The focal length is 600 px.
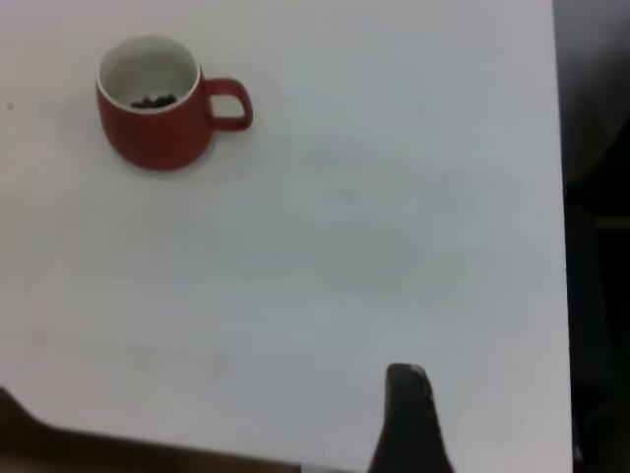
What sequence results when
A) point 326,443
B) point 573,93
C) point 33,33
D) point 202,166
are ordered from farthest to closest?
point 573,93, point 33,33, point 202,166, point 326,443

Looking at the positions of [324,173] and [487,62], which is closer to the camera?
[324,173]

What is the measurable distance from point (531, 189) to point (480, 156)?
0.055 m

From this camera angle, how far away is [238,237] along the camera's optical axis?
509 millimetres

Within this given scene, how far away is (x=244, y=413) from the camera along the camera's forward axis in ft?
1.491

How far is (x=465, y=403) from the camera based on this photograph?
0.472 m

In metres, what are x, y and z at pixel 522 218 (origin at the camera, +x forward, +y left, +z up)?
(0.540, -0.190, 0.021)

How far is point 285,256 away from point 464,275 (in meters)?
0.153

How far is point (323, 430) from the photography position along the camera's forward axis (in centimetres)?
45.4

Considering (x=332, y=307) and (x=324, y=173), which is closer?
(x=332, y=307)

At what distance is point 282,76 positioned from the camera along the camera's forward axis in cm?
57.8

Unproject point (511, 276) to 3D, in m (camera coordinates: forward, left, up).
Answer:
(0.517, -0.173, -0.030)

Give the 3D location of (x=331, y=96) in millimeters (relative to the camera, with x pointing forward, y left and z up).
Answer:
(575, -21, 140)

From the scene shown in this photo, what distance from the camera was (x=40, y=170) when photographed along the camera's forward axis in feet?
1.693

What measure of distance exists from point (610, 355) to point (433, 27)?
0.389 metres

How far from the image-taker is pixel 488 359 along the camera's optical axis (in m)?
0.487

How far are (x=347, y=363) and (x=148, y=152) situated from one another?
0.778 ft

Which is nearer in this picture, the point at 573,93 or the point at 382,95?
the point at 382,95

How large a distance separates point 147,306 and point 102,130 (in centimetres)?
17.1

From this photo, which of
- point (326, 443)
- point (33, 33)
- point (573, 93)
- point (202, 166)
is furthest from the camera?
point (573, 93)

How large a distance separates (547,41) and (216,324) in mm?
447

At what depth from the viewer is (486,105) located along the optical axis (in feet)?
1.923

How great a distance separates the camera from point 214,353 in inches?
18.48
